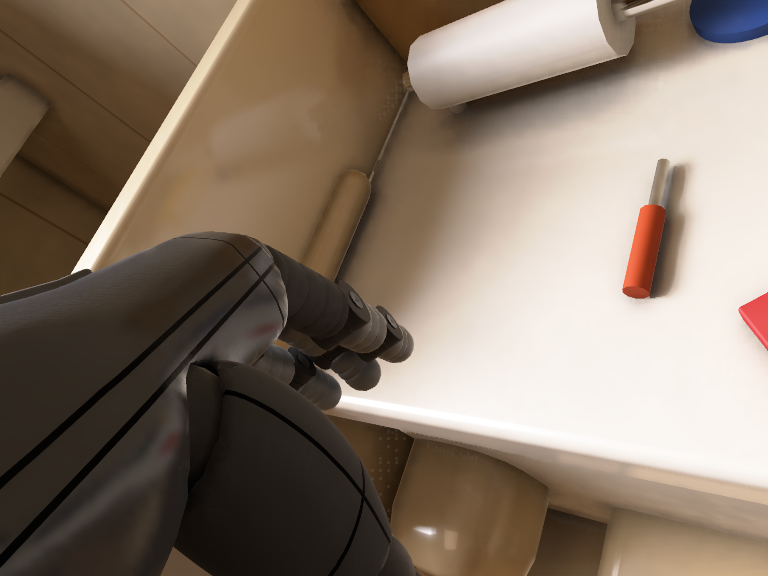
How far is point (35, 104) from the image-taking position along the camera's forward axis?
1.071 metres

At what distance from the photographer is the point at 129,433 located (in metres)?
0.061

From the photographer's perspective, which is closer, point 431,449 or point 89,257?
point 89,257

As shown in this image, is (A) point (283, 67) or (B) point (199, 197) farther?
(A) point (283, 67)

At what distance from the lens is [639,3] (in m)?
0.429

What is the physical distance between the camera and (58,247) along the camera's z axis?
144.3 cm

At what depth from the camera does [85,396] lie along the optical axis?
0.198 feet

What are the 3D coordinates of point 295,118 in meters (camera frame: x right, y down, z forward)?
(-0.084, -0.161, 0.572)

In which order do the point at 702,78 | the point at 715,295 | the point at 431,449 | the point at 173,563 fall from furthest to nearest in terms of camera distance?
1. the point at 173,563
2. the point at 431,449
3. the point at 702,78
4. the point at 715,295

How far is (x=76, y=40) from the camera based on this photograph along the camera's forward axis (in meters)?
0.883

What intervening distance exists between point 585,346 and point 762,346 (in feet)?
0.317

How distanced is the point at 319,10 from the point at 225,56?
128 millimetres

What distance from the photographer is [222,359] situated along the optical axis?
8.7 cm

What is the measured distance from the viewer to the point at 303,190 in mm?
577

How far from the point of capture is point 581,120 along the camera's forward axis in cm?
48.5

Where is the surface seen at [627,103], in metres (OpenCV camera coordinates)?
(0.187, -0.142, 0.462)

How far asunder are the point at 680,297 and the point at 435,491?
317 mm

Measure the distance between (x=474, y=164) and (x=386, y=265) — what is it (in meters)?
0.121

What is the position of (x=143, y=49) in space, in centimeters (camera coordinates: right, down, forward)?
(-33.8, -33.5, 84.5)

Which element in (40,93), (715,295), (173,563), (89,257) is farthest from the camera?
(173,563)

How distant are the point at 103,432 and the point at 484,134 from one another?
53.7 centimetres

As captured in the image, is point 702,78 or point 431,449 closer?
point 702,78
